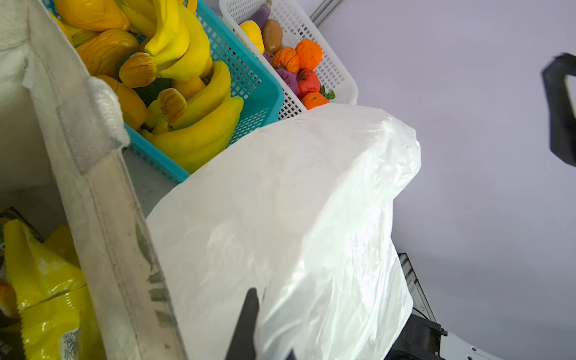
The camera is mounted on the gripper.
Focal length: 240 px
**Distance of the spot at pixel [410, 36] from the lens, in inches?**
Approximately 24.8 in.

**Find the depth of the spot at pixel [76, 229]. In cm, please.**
13.3 cm from the camera.

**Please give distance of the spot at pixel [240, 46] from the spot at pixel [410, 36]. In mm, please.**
Best guess: 468 mm.

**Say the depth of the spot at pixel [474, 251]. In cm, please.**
About 66.1 cm.

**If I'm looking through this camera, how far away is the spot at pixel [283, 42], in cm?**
That's 63.0 cm.

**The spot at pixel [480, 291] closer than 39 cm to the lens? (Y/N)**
N.

